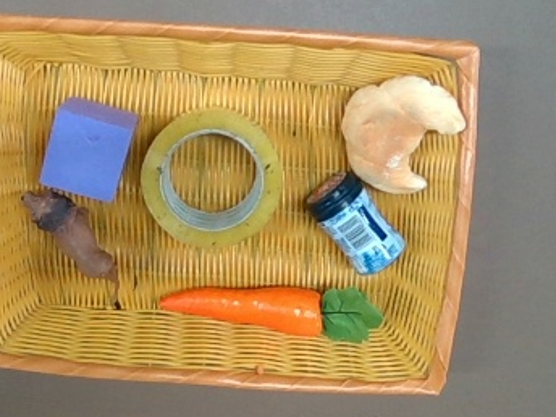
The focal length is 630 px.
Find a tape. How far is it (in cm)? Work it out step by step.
Location: (201, 228)
Edge pixels: (163, 130), (260, 227)
Size in pixels = √((260 - 163)² + (227 - 130)²) = 137 px
True size ≈ 10.9 cm
Depth = focal length · true size / size in pixels = 630 · 10.9 / 137 = 50.1 cm
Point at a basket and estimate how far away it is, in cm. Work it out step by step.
Location: (42, 317)
Edge pixels: (198, 383), (217, 28)
Size in pixels = √((217 - 198)² + (383 - 28)²) = 356 px
True size ≈ 28.3 cm
Depth = focal length · true size / size in pixels = 630 · 28.3 / 356 = 50.1 cm
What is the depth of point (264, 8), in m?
0.52
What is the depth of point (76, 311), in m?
0.56
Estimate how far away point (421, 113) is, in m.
0.47
